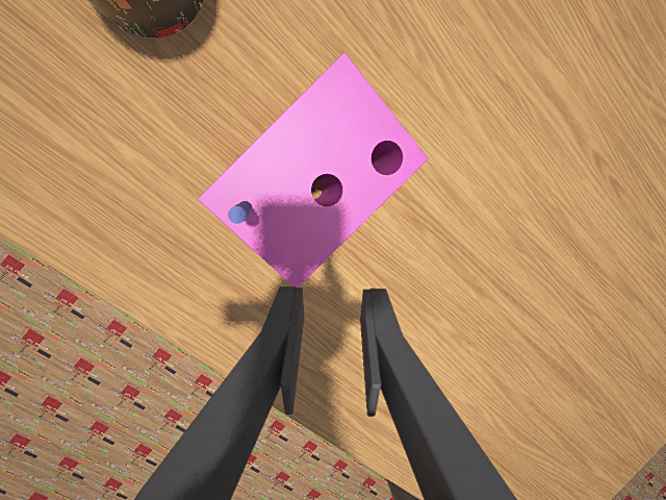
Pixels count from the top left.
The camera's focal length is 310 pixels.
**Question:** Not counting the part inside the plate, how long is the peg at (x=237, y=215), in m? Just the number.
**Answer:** 0.040

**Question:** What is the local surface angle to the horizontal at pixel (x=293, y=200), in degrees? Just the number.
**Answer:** 0

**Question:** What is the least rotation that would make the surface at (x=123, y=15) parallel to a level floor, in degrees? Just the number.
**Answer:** 90

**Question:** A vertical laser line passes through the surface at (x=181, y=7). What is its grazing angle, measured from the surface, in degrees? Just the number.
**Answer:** 0

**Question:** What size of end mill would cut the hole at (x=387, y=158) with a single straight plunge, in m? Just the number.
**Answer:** 0.019

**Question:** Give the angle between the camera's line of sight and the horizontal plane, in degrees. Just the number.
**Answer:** 74

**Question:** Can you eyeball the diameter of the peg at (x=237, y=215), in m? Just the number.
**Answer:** 0.007

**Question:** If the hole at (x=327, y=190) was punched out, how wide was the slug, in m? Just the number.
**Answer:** 0.018

